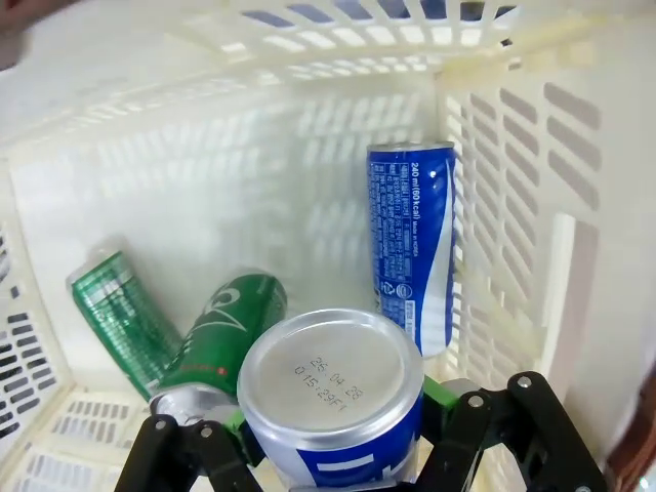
camera depth of the blue can at (330, 396) (m)	0.098
Euclidean distance the spot at (621, 282) to the blue can at (330, 396) (m)	0.088
3D distance between the spot at (25, 112) and the spot at (382, 336) (m)	0.165
the spot at (109, 146) z distance from camera (m)	0.234
depth of the spot at (531, 52) (m)	0.109
